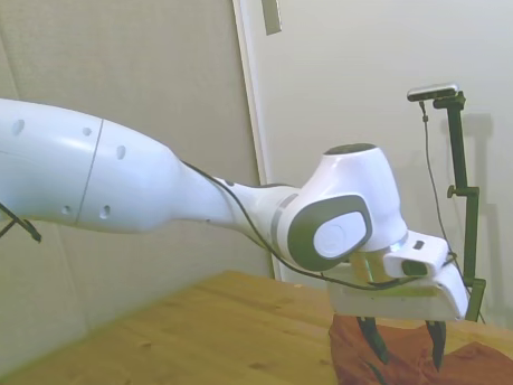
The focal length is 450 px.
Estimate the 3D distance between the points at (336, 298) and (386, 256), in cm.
13.7
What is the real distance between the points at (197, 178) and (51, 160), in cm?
18.4
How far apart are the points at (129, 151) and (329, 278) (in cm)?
36.1
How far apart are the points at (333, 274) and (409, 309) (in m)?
0.117
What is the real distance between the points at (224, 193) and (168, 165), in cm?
14.5
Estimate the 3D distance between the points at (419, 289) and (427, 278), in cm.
3.4
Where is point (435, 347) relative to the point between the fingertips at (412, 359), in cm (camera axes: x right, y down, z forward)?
1.9, -3.2, -4.7
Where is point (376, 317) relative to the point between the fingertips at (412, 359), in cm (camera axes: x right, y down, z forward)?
-5.7, -6.5, -0.3
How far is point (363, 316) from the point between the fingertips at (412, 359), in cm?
10.1
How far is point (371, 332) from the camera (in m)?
0.683
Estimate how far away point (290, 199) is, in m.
0.546
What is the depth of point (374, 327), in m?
0.674
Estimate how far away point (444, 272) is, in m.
0.564
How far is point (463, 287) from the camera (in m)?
0.583
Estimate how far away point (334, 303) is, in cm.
68.4
